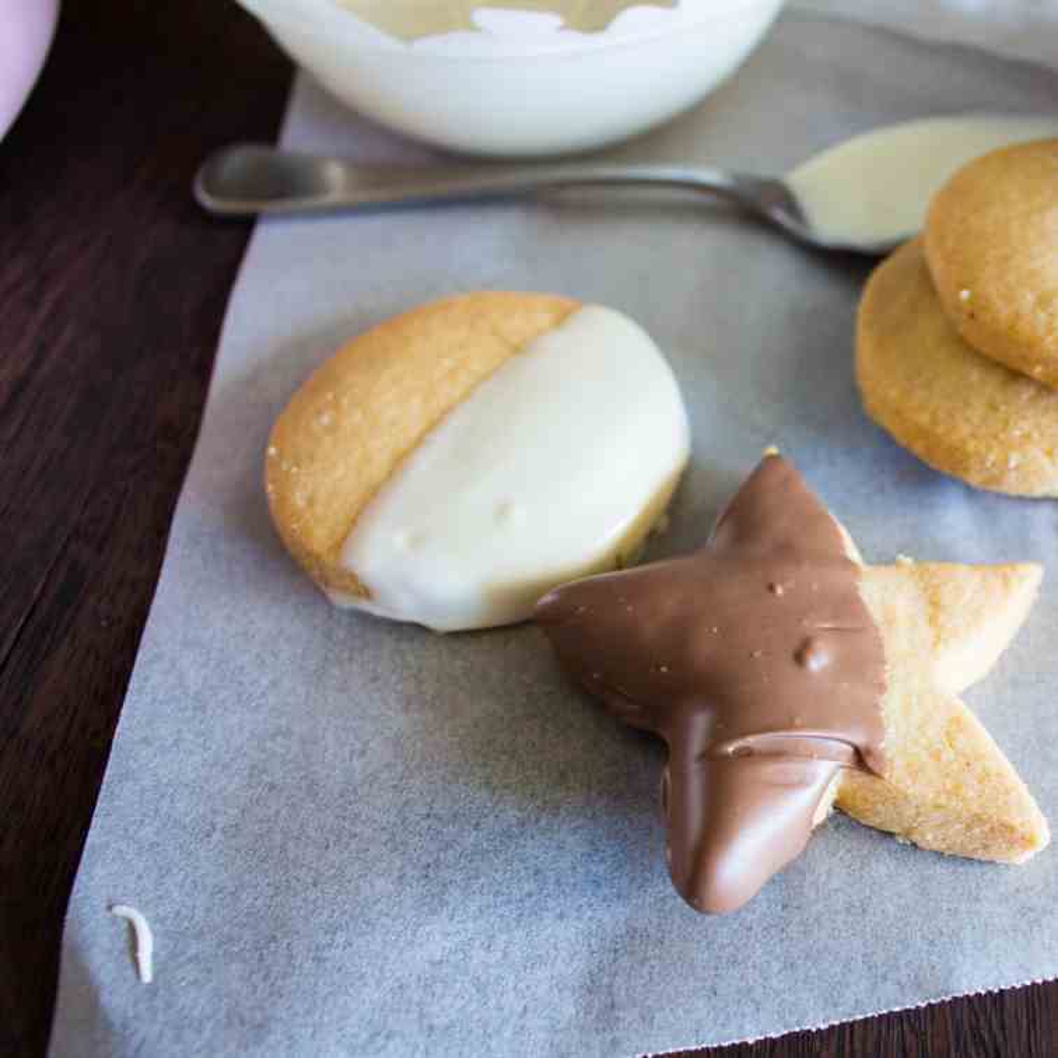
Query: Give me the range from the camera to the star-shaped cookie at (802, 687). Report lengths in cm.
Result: 21.3
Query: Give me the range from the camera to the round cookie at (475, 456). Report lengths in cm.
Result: 24.3
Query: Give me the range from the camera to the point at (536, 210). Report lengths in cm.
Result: 29.4
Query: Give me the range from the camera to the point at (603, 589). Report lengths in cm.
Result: 22.5
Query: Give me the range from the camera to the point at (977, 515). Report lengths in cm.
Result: 25.0
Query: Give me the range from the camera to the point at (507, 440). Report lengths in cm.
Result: 24.4
